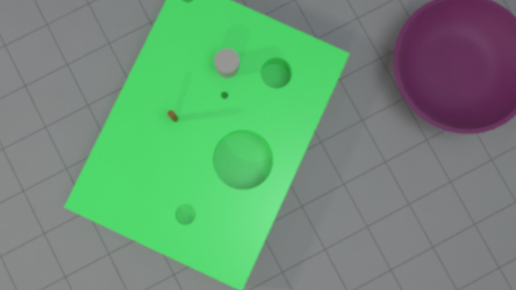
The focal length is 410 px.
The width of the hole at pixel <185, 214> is 1.3 centimetres.
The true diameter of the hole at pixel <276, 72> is 2.0 centimetres.
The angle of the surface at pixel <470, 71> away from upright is 90 deg.
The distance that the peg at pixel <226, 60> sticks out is 1.2 centimetres.
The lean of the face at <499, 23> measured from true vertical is 36 deg.
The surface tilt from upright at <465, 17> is 48 deg.
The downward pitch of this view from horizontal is 83 deg.
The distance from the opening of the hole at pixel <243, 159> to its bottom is 1.4 centimetres.
